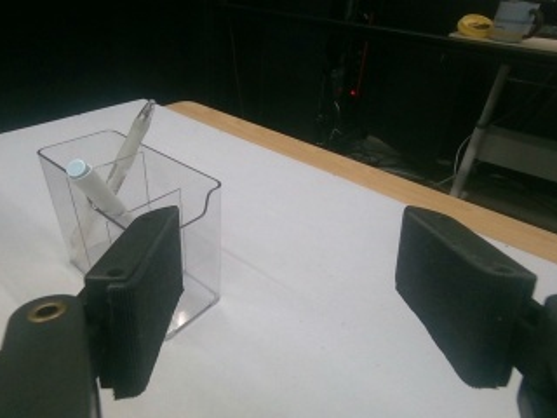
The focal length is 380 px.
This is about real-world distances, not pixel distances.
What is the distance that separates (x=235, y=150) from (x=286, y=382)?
0.347 m

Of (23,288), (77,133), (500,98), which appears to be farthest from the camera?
(500,98)

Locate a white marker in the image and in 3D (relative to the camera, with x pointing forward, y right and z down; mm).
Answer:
[91, 185], at (195, -100, -13)

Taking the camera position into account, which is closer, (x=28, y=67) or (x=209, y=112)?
(x=209, y=112)

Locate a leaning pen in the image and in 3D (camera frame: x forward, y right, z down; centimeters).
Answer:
[129,147], at (27.0, -10.9, -4.5)

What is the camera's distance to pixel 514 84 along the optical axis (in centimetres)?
155.3

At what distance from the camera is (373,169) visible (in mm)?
548

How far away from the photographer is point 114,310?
65mm

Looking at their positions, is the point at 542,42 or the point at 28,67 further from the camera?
the point at 542,42

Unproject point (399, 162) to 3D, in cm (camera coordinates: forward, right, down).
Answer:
(205.9, 63.7, -24.6)

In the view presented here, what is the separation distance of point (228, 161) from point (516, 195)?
1.864 m

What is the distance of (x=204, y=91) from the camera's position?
1315mm

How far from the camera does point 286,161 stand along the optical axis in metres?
0.505

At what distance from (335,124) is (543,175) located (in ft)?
3.046

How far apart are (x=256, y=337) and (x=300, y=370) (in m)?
0.037

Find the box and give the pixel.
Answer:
(187, 216)

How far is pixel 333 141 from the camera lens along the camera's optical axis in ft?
6.623

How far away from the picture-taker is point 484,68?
151.7 centimetres

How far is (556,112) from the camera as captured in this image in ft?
5.547

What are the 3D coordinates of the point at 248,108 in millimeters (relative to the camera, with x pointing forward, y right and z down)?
(1549, -127, -411)
